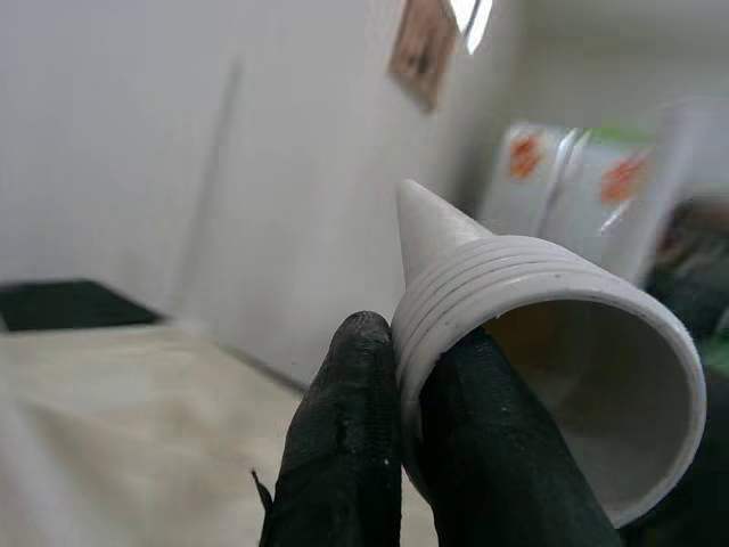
real distance the spot at [272, 16] to the spot at [369, 350] ... 95cm
the spot at [272, 16]/the spot at [658, 345] closer to camera ... The spot at [658, 345]
depth reading for the spot at [433, 482] ... 6cm
